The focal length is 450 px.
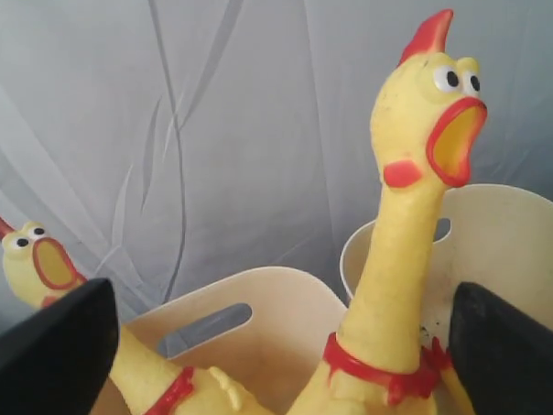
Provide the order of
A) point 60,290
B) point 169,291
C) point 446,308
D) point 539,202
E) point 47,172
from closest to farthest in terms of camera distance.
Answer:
point 60,290
point 539,202
point 47,172
point 446,308
point 169,291

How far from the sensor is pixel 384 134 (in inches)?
7.68

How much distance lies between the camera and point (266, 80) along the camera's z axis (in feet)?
1.42

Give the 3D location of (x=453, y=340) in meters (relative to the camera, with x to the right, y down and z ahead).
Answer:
(0.045, 0.034, 0.118)

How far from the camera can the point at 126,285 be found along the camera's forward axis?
54.2 centimetres

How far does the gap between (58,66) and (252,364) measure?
11.43 inches

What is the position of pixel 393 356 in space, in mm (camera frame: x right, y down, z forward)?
(51, 66, 202)

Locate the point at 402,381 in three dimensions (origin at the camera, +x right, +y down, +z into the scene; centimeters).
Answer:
(5.5, 7.6, 20.1)

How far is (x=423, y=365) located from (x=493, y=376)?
12.0 centimetres

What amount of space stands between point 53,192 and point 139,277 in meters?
0.15

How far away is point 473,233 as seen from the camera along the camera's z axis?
15.49 inches

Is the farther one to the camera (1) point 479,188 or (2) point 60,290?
(1) point 479,188

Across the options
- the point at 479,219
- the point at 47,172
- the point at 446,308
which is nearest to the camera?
the point at 479,219

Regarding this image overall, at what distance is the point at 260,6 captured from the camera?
389 mm

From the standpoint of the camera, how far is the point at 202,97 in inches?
16.58

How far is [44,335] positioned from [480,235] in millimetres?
378

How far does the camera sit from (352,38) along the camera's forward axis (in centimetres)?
43.5

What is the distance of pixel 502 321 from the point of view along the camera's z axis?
0.10 m

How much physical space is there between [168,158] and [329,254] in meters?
0.27

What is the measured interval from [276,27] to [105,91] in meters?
0.16

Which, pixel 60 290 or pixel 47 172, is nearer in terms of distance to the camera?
pixel 60 290

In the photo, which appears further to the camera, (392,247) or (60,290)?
(60,290)

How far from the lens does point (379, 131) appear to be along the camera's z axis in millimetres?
199
